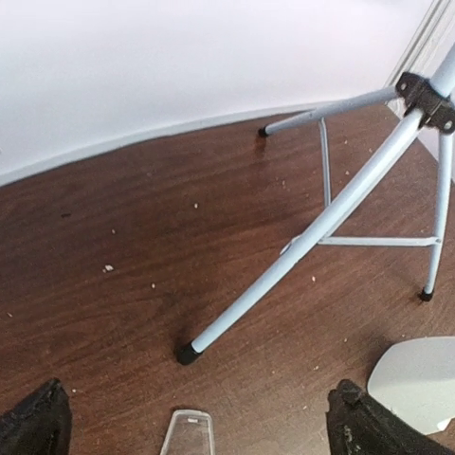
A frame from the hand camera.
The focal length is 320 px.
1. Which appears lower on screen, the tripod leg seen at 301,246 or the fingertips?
the fingertips
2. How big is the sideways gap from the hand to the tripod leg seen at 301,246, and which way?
80 mm to the right
